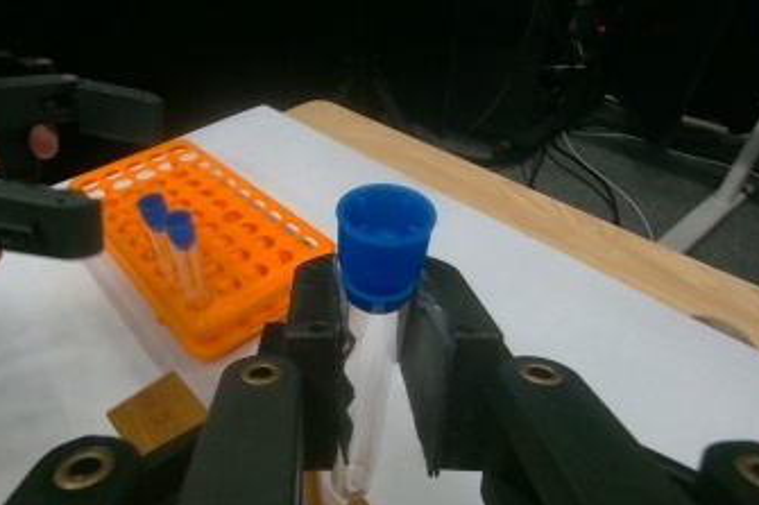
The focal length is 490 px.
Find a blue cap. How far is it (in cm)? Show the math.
Location: (386, 211)
Opposite edges: (386, 184), (386, 311)
Size in pixels = 311 - 184 = 127 px
Real size: about 2.0 cm
Depth = focal length * real size / size in pixels = 490 * 2.0 / 127 = 7.7 cm
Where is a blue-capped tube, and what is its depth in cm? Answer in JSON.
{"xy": [182, 232], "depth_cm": 27.2}
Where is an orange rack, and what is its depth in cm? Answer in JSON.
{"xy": [259, 241], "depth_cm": 37.3}
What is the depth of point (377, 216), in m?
0.075
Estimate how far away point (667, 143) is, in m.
1.442
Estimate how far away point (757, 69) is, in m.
1.635
